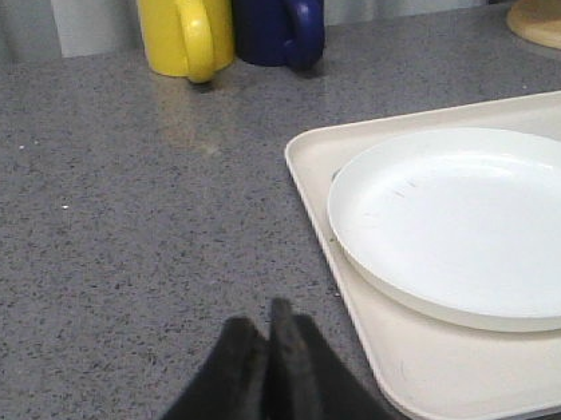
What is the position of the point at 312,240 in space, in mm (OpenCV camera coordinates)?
(20, 18, 401)

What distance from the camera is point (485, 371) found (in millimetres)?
312

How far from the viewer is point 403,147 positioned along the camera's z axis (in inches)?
18.11

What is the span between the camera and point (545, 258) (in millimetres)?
370

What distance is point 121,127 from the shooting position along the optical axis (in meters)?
0.537

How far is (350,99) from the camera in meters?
0.554

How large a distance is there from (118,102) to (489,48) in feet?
1.133

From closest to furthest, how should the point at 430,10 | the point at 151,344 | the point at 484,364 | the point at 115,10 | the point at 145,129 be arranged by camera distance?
1. the point at 484,364
2. the point at 151,344
3. the point at 145,129
4. the point at 115,10
5. the point at 430,10

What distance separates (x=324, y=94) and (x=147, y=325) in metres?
0.290

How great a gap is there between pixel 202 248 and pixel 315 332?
0.295 metres

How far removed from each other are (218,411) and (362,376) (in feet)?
0.791

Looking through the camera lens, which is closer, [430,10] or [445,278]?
[445,278]

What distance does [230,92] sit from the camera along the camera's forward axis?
579 mm

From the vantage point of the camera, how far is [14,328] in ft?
1.163

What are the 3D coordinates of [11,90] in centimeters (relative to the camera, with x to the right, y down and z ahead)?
(-25.2, -11.2, 61.3)

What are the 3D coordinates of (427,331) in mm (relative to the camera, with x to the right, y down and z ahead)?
(74, 61, 334)

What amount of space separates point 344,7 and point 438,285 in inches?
17.18

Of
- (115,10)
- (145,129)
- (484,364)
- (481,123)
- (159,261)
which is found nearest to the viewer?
(484,364)

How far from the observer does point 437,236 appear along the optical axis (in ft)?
1.289

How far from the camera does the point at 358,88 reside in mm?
570

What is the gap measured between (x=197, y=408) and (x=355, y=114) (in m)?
0.463

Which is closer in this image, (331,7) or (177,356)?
(177,356)

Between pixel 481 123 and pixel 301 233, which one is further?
pixel 481 123
